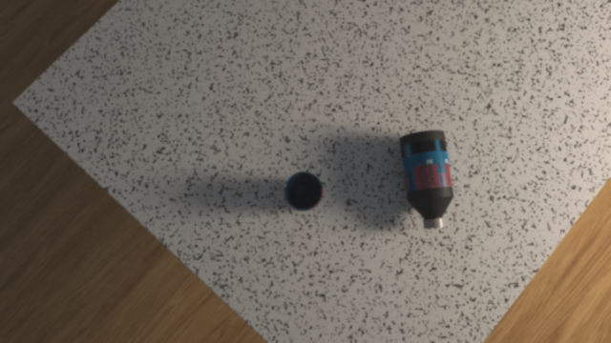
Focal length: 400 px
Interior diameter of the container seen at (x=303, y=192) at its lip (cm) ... 5 cm
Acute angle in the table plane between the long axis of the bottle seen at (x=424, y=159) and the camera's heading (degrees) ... 9°
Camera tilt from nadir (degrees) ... 9°
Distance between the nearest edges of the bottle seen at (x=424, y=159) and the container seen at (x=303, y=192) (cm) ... 13 cm
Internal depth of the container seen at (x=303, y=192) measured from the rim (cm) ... 6 cm
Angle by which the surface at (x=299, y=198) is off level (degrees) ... 0°
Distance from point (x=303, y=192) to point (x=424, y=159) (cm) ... 19 cm
